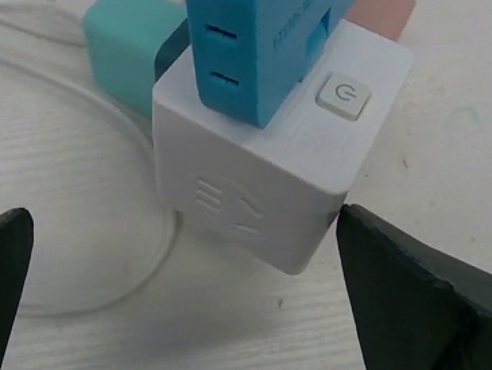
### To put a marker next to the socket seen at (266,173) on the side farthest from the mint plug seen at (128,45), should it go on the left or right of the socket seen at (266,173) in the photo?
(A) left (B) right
B

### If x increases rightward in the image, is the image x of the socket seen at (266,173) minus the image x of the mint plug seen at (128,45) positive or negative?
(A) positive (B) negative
A

